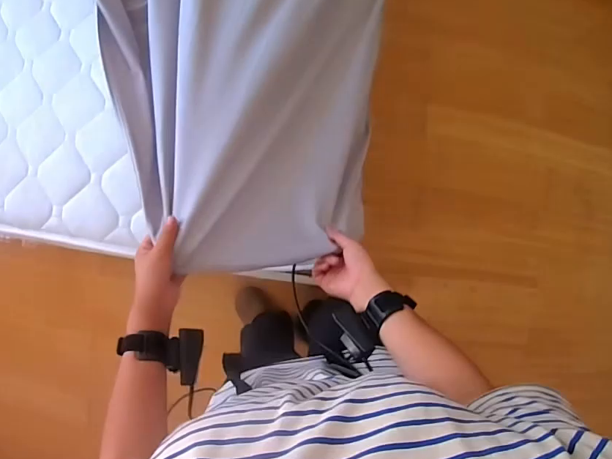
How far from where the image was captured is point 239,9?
69.2 centimetres

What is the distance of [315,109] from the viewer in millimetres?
711

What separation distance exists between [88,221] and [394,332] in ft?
2.020

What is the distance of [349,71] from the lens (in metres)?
0.769

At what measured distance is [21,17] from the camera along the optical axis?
0.803m

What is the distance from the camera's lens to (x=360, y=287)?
0.597 metres

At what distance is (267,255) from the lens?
621mm

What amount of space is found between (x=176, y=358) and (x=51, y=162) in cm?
55.2

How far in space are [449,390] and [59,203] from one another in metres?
0.771

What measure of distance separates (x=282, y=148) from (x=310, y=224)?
123mm

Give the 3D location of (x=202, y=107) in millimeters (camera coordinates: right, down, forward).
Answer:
(-152, -182, 643)

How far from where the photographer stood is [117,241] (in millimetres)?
817

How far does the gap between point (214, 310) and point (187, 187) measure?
731 mm

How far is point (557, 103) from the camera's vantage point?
1.388 meters

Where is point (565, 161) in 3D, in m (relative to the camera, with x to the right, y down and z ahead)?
(0.952, -0.236, 1.433)

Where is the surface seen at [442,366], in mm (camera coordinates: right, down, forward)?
(159, 157, 487)

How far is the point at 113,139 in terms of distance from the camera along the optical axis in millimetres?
815
